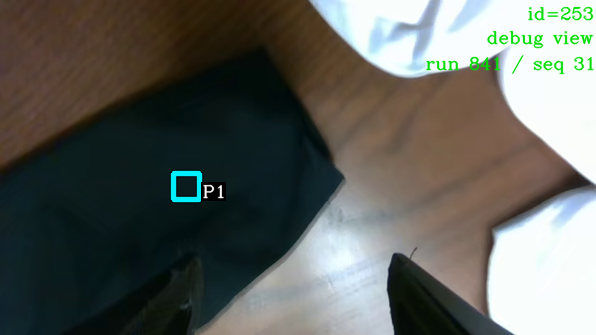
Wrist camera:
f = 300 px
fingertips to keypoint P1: 90 mm
